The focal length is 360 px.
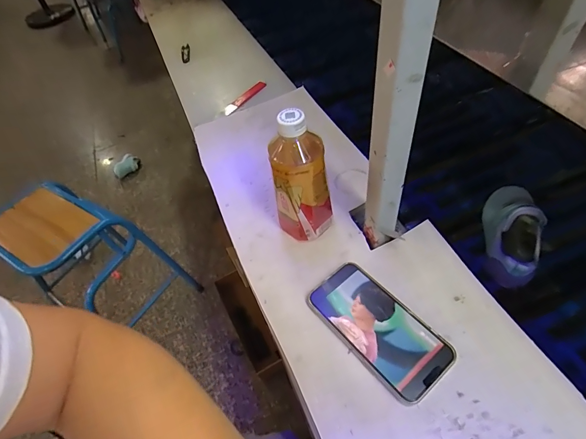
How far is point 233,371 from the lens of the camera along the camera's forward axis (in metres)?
1.110

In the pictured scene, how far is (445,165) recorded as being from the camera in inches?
26.13

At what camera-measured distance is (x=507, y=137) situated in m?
0.644

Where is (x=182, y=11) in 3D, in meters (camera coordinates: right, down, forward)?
(-0.346, -0.653, 1.114)

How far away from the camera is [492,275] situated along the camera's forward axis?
50.7 centimetres

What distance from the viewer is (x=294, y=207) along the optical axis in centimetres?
44.3

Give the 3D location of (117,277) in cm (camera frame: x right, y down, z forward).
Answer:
(-68.1, 22.4, 138.3)

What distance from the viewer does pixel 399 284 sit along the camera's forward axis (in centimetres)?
44.9

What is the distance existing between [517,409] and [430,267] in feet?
0.556

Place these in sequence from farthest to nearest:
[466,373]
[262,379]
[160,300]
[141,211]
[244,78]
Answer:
[141,211]
[160,300]
[262,379]
[244,78]
[466,373]

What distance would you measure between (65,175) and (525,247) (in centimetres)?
206.0

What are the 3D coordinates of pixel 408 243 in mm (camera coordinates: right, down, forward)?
(154, 32, 473)

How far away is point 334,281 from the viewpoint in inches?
17.53

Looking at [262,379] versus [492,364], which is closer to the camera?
[492,364]

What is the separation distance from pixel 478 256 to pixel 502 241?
0.163ft

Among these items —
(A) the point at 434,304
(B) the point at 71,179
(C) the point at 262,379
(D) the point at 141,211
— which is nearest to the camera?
(A) the point at 434,304

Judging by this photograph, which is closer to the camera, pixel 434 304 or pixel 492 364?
pixel 492 364

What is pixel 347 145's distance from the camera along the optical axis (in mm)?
601

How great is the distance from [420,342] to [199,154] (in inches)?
18.66

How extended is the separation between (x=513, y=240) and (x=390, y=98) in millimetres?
292

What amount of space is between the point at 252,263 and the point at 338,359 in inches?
6.76

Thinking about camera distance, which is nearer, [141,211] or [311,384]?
[311,384]

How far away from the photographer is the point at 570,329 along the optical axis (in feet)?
1.479
